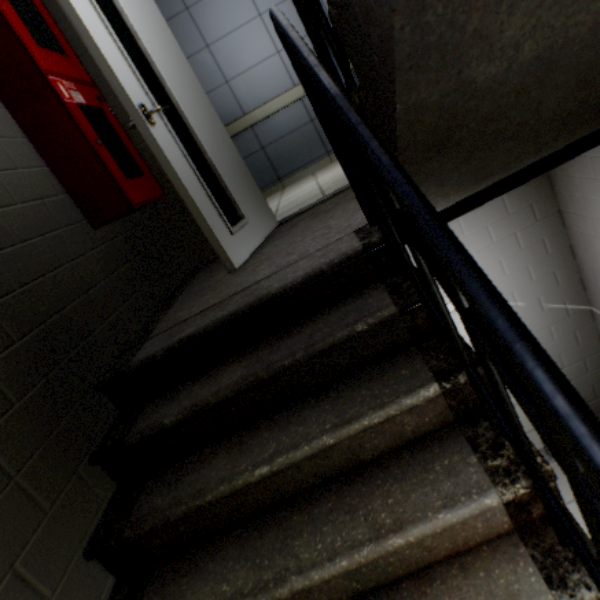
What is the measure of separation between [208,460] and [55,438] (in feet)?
1.87

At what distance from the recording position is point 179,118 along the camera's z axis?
282 centimetres

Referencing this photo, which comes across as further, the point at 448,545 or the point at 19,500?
the point at 19,500

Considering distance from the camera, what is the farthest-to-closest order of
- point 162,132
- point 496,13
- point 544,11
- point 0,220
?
1. point 162,132
2. point 0,220
3. point 544,11
4. point 496,13

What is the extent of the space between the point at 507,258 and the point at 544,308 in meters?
0.63

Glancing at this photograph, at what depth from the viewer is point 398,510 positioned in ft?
4.07

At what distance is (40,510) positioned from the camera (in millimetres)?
1505

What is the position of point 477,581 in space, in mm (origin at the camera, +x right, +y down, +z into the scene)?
(473, 747, 1132)

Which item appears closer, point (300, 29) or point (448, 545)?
point (448, 545)

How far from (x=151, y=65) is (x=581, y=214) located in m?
3.22

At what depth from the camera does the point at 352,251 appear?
5.99ft

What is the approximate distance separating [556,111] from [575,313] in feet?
10.7

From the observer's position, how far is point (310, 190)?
4.65 metres

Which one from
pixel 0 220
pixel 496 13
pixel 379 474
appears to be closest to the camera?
pixel 496 13

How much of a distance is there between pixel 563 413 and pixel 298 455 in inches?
40.9

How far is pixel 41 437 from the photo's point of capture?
5.41 ft

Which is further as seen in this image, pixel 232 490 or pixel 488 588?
pixel 232 490

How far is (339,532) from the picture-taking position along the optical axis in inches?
50.6

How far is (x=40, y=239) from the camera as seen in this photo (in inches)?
86.3

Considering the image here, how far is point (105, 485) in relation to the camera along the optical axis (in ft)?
5.92

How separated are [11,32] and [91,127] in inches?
20.8

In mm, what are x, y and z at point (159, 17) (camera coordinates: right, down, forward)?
(-931, -1907, 3046)

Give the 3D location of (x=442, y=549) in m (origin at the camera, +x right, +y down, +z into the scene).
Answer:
(0.41, 0.71, 1.22)
